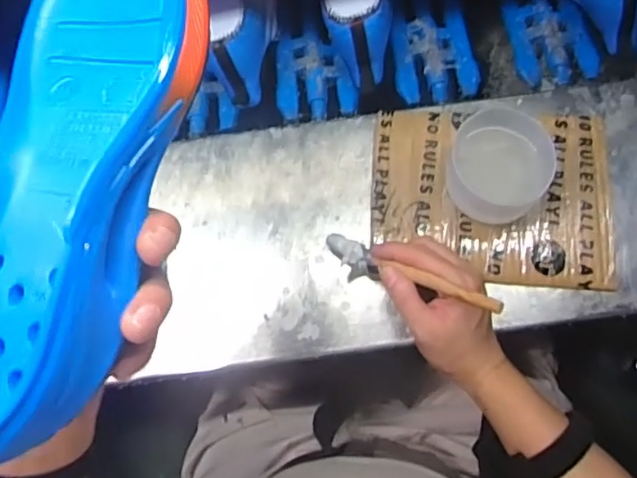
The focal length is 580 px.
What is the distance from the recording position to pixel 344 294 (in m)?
0.581

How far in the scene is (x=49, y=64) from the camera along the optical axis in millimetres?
301

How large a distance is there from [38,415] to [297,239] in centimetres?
36.2

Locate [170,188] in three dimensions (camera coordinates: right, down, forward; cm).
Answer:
(-15.6, -5.6, 62.6)

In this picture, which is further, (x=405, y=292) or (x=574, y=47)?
(x=574, y=47)

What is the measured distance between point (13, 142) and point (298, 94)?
433 millimetres

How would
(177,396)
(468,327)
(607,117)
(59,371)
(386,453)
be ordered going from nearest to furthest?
1. (59,371)
2. (468,327)
3. (386,453)
4. (607,117)
5. (177,396)

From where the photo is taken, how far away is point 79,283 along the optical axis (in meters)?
0.246

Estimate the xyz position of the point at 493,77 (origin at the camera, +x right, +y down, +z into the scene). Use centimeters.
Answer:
(24.7, -22.7, 77.9)

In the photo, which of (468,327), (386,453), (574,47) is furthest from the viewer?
(574,47)

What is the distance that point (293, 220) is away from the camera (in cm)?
60.0

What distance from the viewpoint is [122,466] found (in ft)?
4.388

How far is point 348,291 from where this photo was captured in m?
0.582

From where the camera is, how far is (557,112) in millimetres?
592

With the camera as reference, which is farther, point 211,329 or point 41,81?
point 211,329

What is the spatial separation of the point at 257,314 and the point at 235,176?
145 mm

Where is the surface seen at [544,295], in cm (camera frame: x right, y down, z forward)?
(21.5, 5.1, 55.1)

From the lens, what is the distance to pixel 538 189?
530 mm

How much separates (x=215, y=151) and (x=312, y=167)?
10.8 centimetres

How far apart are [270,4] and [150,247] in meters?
0.494

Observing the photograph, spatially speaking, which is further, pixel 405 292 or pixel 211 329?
pixel 211 329

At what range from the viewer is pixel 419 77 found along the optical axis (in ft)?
2.179

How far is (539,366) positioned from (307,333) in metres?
0.305
